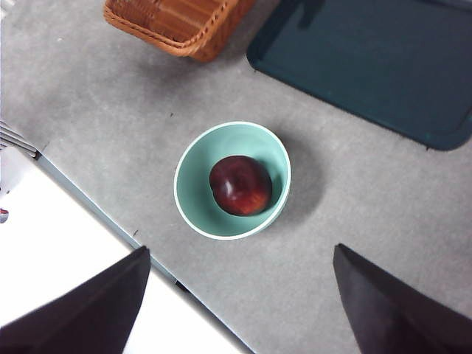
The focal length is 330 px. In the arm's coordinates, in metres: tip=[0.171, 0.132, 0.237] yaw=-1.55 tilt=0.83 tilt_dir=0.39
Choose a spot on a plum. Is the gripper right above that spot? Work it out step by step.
Plum: pixel (240, 181)
Going straight down, the gripper lands at: (326, 292)
Offset right in the picture ≈ -0.061 m
Offset up in the picture ≈ 0.094 m
Picture right, in the arm's axes = (cos(yaw), sin(yaw)) = (cos(-1.55), sin(-1.55)) = (0.021, -1.000)
Picture up, in the arm's axes = (-sin(yaw), cos(yaw)) = (1.000, 0.021)
Move = offset right × picture right + offset up × picture up = -0.061 × (0.021, -1.000) + 0.094 × (1.000, 0.021) = (0.093, 0.063) m
New position = tip + move = (0.171, 0.132) + (0.093, 0.063) = (0.264, 0.195) m
Distance to move = √(0.093² + 0.063²) = 0.112 m
Lined up (within 0.02 m)? 0.112 ≥ 0.02, so no
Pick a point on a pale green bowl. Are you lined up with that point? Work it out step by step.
Pale green bowl: pixel (234, 138)
Going straight down, the gripper lands at: (326, 292)
Offset right in the picture ≈ -0.078 m
Offset up in the picture ≈ 0.155 m
Picture right, in the arm's axes = (cos(yaw), sin(yaw)) = (cos(-1.55), sin(-1.55)) = (0.021, -1.000)
Picture up, in the arm's axes = (-sin(yaw), cos(yaw)) = (1.000, 0.021)
Move = offset right × picture right + offset up × picture up = -0.078 × (0.021, -1.000) + 0.155 × (1.000, 0.021) = (0.153, 0.081) m
New position = tip + move = (0.171, 0.132) + (0.153, 0.081) = (0.324, 0.213) m
Distance to move = √(0.153² + 0.081²) = 0.173 m
Lined up (within 0.02 m)? 0.173 ≥ 0.02, so no
